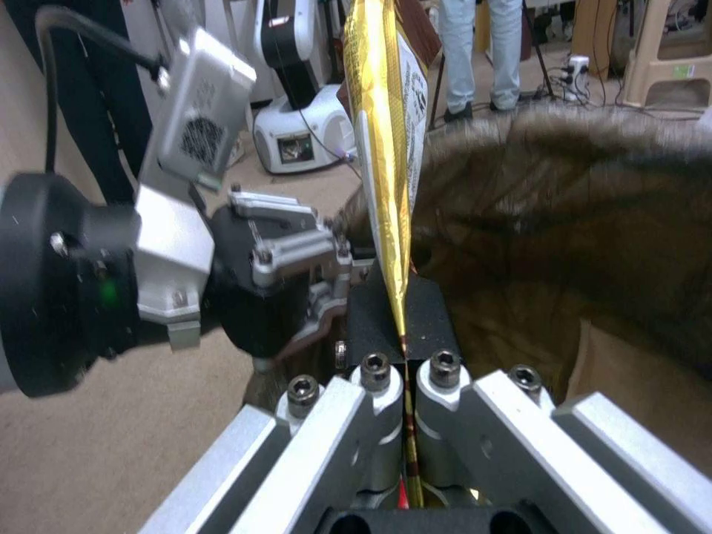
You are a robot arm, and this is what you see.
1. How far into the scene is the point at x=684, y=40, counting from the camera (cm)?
It's about 157 cm away.
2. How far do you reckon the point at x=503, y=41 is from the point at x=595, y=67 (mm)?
Approximately 703 mm.
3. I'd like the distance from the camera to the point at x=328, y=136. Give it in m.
1.70 m, roughly.
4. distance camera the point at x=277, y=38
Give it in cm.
Roughly 156 cm.
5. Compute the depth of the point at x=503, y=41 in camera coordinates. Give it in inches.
Around 68 in.
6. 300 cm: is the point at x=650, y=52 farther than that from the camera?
no
